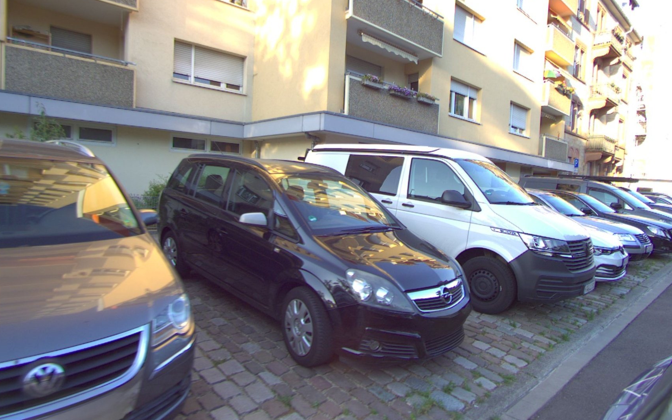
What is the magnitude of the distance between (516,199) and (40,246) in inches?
190

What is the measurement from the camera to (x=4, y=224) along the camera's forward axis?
246cm

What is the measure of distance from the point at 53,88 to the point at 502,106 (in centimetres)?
1648

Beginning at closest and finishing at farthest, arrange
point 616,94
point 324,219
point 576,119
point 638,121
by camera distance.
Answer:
point 324,219, point 576,119, point 616,94, point 638,121

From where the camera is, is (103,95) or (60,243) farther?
(103,95)

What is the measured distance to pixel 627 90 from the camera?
30.4 meters

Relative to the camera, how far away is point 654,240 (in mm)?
8034

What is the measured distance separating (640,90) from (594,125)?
12332 mm

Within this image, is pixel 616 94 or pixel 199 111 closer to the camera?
pixel 199 111

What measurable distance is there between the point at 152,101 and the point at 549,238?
430 inches

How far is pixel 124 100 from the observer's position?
1047 cm

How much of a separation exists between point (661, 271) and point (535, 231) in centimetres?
556

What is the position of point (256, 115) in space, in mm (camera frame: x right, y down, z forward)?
(-2712, -3108, 13102)

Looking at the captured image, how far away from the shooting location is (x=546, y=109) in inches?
857

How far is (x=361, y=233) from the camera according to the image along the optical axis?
3469 millimetres

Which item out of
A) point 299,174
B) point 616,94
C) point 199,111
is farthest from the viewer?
point 616,94

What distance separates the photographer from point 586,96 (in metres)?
25.4

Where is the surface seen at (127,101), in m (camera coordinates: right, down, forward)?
(-5.76, -2.90, 10.50)

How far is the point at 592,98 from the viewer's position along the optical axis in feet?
86.2

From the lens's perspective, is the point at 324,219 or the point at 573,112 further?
the point at 573,112

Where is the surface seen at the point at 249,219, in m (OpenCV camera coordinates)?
(-0.79, 0.08, 3.53)

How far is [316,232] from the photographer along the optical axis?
3.39 m

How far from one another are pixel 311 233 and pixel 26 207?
2.43 metres
